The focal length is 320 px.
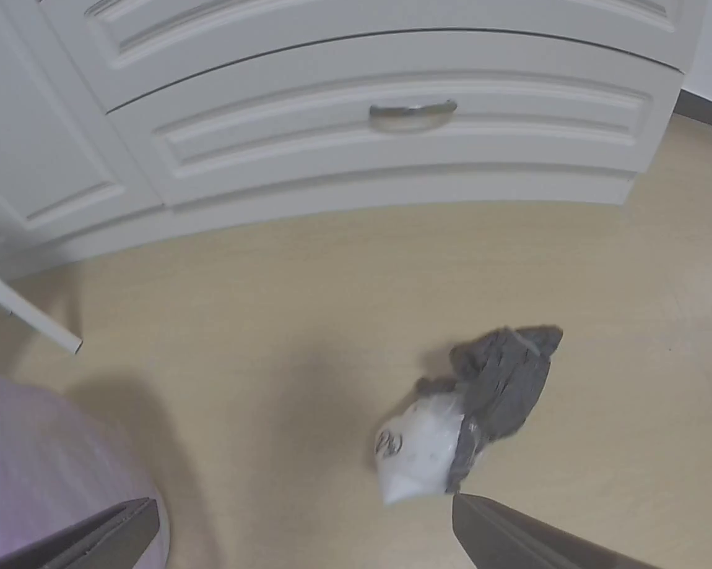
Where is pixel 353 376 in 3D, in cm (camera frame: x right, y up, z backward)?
(-0.1, -10.5, -36.4)

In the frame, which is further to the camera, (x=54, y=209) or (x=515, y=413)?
(x=54, y=209)

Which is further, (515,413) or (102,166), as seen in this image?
(102,166)

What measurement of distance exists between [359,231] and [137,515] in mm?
477

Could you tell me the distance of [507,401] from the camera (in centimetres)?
24.4

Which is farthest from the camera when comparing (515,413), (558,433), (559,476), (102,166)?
(102,166)

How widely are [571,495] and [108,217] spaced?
0.795 m

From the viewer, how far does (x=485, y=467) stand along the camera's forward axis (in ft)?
0.947

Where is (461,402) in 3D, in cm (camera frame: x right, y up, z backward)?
(9.5, -10.0, -26.8)

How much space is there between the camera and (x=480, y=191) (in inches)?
20.06

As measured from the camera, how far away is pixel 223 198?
0.502 meters

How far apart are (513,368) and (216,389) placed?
33.4 cm

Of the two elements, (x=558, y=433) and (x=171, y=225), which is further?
(x=171, y=225)

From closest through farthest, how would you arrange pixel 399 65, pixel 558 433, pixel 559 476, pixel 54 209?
pixel 559 476 < pixel 558 433 < pixel 399 65 < pixel 54 209

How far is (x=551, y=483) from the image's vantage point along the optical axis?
271 millimetres

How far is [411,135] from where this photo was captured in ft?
1.397

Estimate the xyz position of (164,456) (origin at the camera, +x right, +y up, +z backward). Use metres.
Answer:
(-0.233, -0.208, -0.312)

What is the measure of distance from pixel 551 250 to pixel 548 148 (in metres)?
0.145

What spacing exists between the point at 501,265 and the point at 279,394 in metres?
0.345

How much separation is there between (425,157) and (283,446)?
41.9 cm

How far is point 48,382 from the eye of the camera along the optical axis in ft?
1.267

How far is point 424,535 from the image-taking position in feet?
0.828

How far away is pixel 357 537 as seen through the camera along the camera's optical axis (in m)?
0.255
